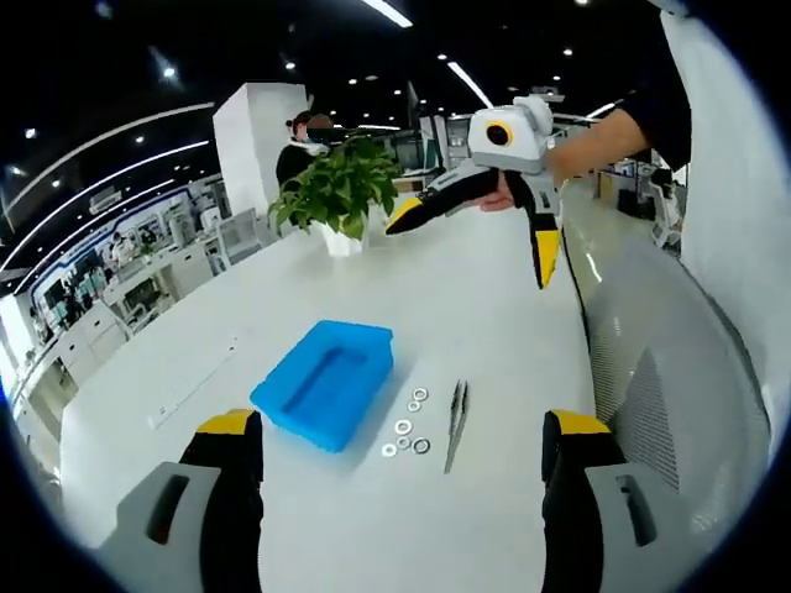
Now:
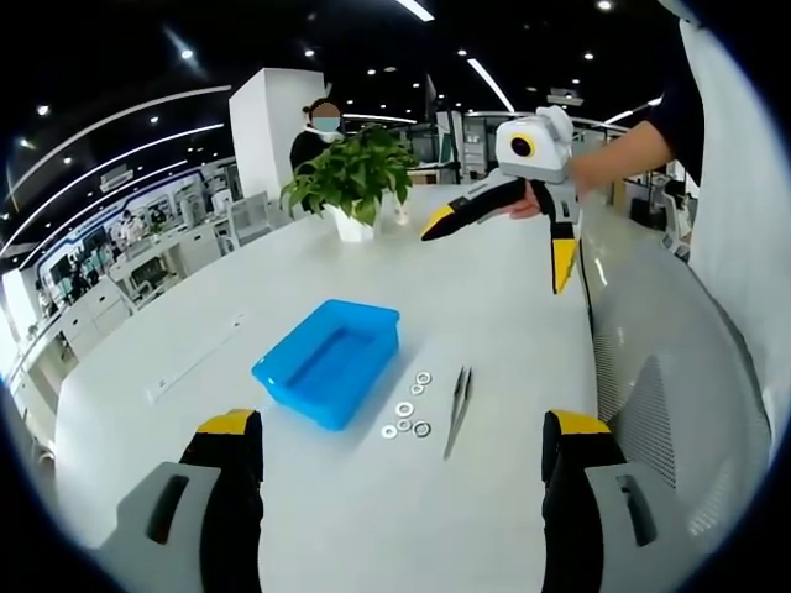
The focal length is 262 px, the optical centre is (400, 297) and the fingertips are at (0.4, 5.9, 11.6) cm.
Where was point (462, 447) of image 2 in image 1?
[461, 460]
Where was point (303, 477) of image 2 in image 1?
[305, 498]
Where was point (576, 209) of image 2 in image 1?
[556, 199]
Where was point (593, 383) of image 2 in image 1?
[589, 387]
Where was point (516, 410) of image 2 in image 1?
[513, 419]
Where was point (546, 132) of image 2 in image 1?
[525, 121]
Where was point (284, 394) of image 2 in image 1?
[283, 418]
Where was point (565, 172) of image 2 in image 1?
[543, 162]
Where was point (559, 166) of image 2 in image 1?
[537, 156]
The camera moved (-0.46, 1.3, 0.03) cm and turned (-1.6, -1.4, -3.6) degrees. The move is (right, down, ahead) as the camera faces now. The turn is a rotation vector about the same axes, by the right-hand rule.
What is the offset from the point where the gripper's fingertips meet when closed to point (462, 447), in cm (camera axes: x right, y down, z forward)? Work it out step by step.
Match in image 1: (461, 460)
Lens distortion: too large to triangulate
Depth ~ 21.4 cm
Right of the camera ~ 5.9 cm
Down from the camera ~ 14.4 cm
From the fingertips = (right, down, depth) - fingertips = (5.9, 14.4, 21.4) - (0.4, 5.9, 11.6) = (5.5, 8.5, 9.8) cm
Between the fingers? no
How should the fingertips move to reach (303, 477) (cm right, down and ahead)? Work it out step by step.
Match in image 1: (305, 498)
Lens distortion: too large to triangulate
Depth ~ 19.4 cm
Right of the camera ~ -9.4 cm
Down from the camera ~ 17.3 cm
From the fingertips = (right, down, depth) - fingertips = (-9.4, 17.3, 19.4) - (0.4, 5.9, 11.6) = (-9.8, 11.4, 7.8) cm
Between the fingers? no
